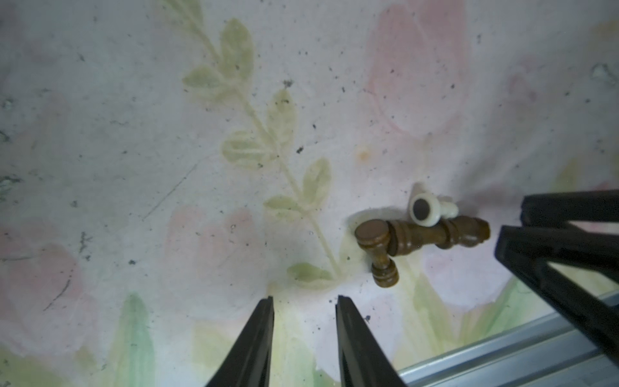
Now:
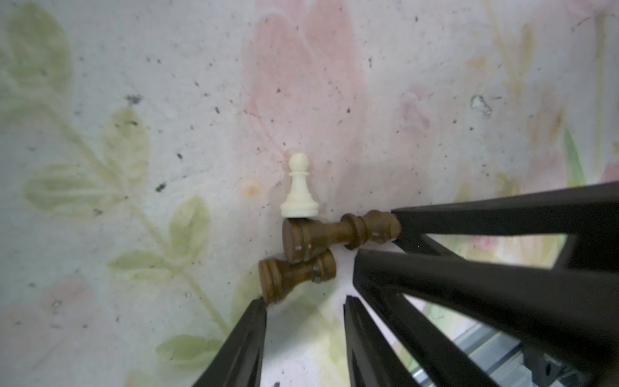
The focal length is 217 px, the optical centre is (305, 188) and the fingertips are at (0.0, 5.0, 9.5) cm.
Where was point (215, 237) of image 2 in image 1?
[333, 191]
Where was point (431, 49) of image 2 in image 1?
[548, 19]
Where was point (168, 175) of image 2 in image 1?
[305, 141]
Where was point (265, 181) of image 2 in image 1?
[374, 148]
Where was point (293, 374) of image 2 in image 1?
[381, 312]
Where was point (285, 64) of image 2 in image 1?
[400, 47]
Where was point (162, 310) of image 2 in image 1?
[293, 242]
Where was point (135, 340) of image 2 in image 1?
[275, 260]
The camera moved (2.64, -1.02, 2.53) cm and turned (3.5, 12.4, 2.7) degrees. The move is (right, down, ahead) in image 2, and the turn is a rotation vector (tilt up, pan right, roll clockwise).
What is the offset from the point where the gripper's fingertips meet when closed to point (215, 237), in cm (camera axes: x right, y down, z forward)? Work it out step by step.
Same point in image 1: (333, 191)
Lens distortion: small
With the camera's turn undone = (333, 191) rotated by (-3.5, -12.4, -2.7) degrees = (286, 204)
Parallax in x = 286 - 215 = 71 px
Pixels from centre = 286 - 305 = -19 px
Depth = (focal length * move right - pixels from centre * move ahead) / parallax = (217 * 2.64 - (-19) * 2.53) / 71 = (572.88 - (-48.07)) / 71 = 620.95 / 71 = 8.7 cm
Right of the camera ≈ -3.6 cm
Down from the camera ≈ 1.8 cm
Offset = (right, down, depth) - fingertips = (-3.6, 1.8, 8.7) - (0.0, 5.0, 9.5) = (-3.6, -3.2, -0.8) cm
If I closed now, would that point be between the fingertips? no
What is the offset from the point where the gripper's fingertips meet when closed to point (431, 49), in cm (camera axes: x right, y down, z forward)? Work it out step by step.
Same point in image 1: (548, 19)
Lens distortion: small
With the camera's turn undone = (548, 19) rotated by (-3.5, -12.4, -2.7) degrees = (449, 58)
Parallax in x = 449 - 431 = 18 px
Pixels from centre = 449 - 305 = 144 px
Depth = (focal length * move right - pixels from centre * move ahead) / parallax = (217 * 2.64 - 144 * 2.53) / 18 = (572.88 - 364.32) / 18 = 208.56 / 18 = 11.6 cm
Right of the camera ≈ 6.7 cm
Down from the camera ≈ -7.0 cm
Offset = (right, down, depth) - fingertips = (6.7, -7.0, 11.6) - (0.0, 5.0, 9.5) = (6.7, -12.0, 2.1) cm
If I closed now, would that point be between the fingertips? no
